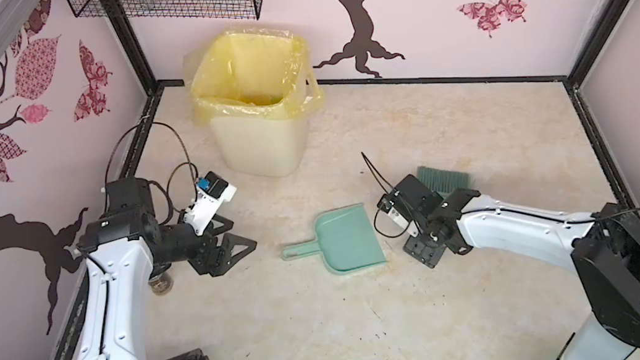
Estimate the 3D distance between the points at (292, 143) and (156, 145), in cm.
37.9
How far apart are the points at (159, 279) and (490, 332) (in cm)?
61.9
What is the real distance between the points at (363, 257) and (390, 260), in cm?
5.5
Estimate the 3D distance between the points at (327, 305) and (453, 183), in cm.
38.4
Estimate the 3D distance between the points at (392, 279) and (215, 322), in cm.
35.1
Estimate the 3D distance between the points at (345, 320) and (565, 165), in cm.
62.6
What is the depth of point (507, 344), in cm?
81.9
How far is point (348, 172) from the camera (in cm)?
104.8
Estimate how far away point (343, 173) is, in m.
1.047
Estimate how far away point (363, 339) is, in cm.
82.2
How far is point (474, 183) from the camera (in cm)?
102.8
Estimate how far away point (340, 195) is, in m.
1.010
